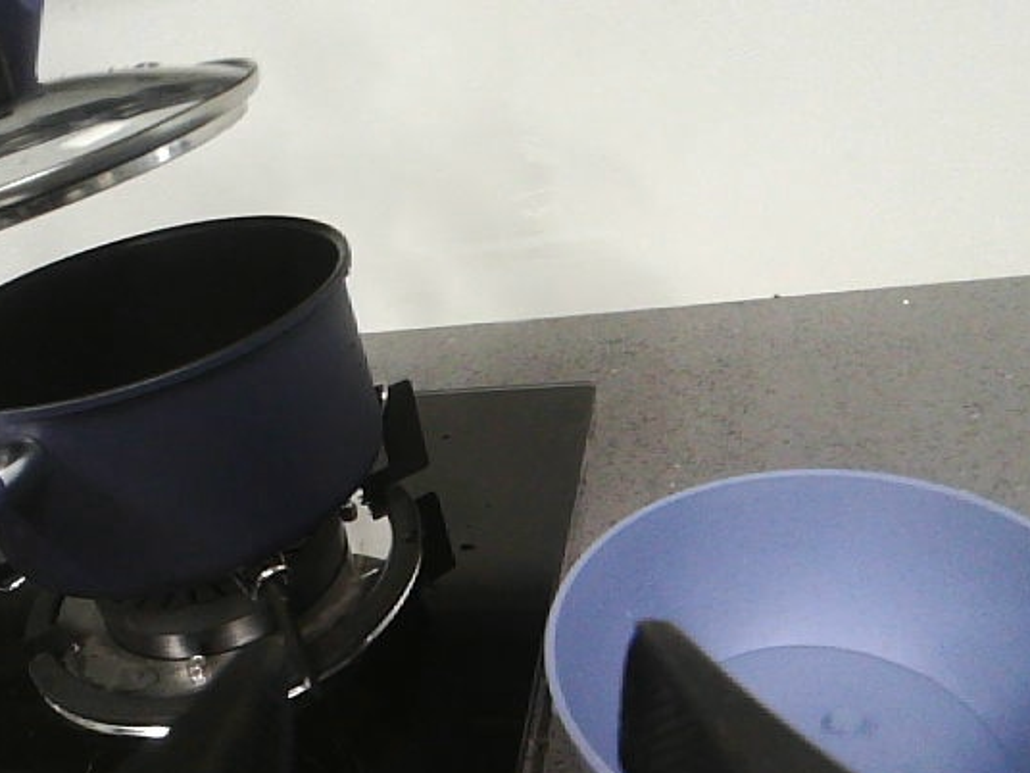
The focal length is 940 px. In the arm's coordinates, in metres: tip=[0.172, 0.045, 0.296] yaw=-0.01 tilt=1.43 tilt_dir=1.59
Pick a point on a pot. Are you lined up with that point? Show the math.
Pot: pixel (150, 412)
Where the gripper would land if lowered straight down: below the picture
Gap right in the picture ≈ -0.103 m
Gap up in the picture ≈ 0.178 m
Picture right, in the arm's axes = (cos(yaw), sin(yaw)) = (cos(-0.01), sin(-0.01)) = (1.000, -0.010)
Picture up, in the arm's axes = (-sin(yaw), cos(yaw)) = (0.010, 1.000)
Move = gap right × picture right + gap up × picture up = -0.103 × (1.000, -0.010) + 0.178 × (0.010, 1.000) = (-0.101, 0.179) m
Goal = tip + move = (0.172, 0.045) + (-0.101, 0.179) = (0.071, 0.224) m
Length of the move = √((-0.101)² + 0.179²) = 0.206 m
Lined up (within 0.02 m)? 0.206 ≥ 0.02, so no
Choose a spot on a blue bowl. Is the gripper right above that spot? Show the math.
Blue bowl: pixel (888, 610)
Where the gripper would land if lowered straight down: below the picture
Gap right in the picture ≈ 0.117 m
Gap up in the picture ≈ 0.159 m
Picture right, in the arm's axes = (cos(yaw), sin(yaw)) = (cos(-0.01), sin(-0.01)) = (1.000, -0.010)
Picture up, in the arm's axes = (-sin(yaw), cos(yaw)) = (0.010, 1.000)
Move = gap right × picture right + gap up × picture up = 0.117 × (1.000, -0.010) + 0.159 × (0.010, 1.000) = (0.119, 0.158) m
Goal = tip + move = (0.172, 0.045) + (0.119, 0.158) = (0.291, 0.203) m
Length of the move = √(0.119² + 0.158²) = 0.198 m
Lined up (within 0.02 m)? 0.198 ≥ 0.02, so no
